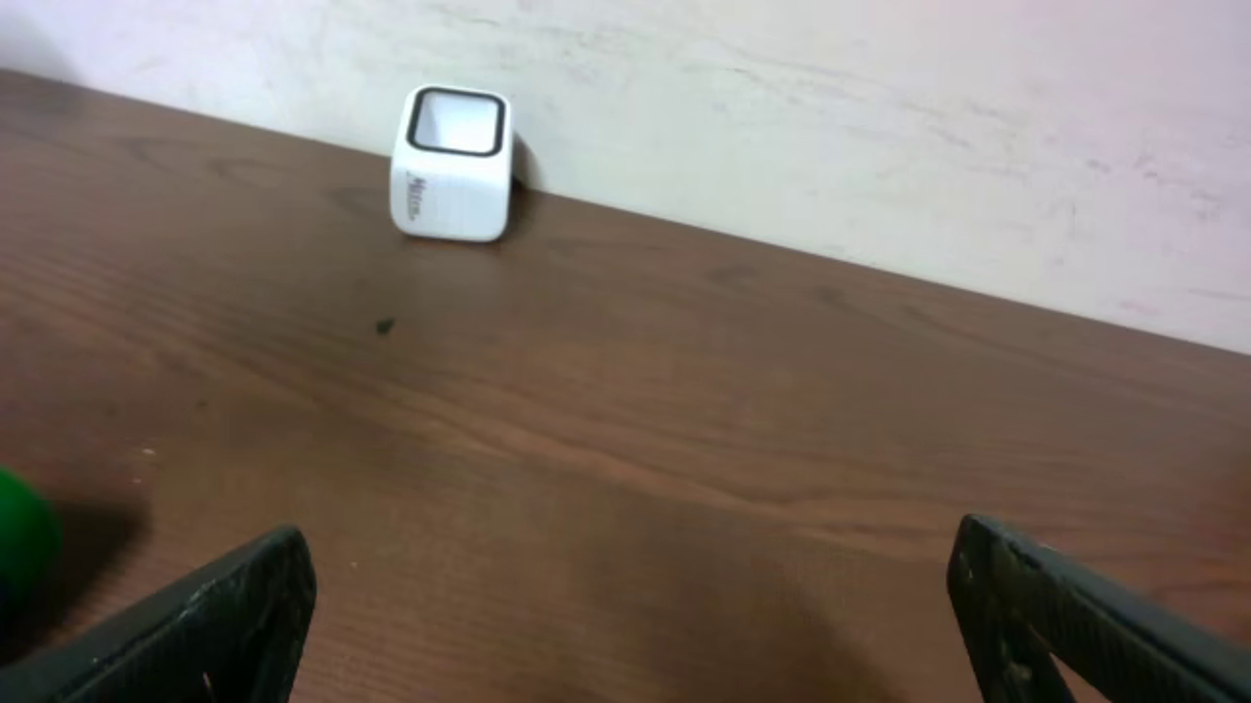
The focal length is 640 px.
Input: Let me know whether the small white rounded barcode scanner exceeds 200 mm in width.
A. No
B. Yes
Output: A
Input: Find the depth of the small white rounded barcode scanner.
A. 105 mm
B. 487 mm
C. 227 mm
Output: B
